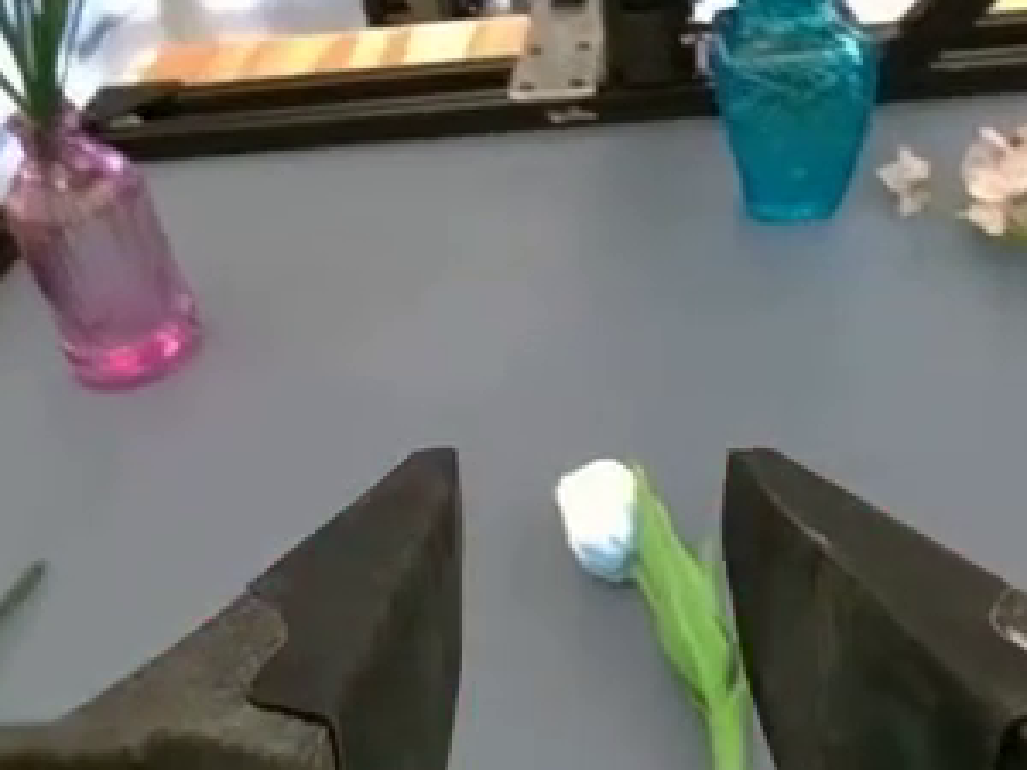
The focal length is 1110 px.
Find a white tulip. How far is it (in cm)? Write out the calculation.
Pixel: (604, 518)
Opposite edges: (597, 460), (597, 576)
Size in the image = 576 - 460 = 116 px
Real size ≈ 4.0 cm
Distance from the camera = focal length × real size / size in the image = 1110 × 4.0 / 116 = 38.3 cm
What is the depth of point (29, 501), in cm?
46.4
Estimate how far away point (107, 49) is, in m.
3.270
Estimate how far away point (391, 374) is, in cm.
49.7
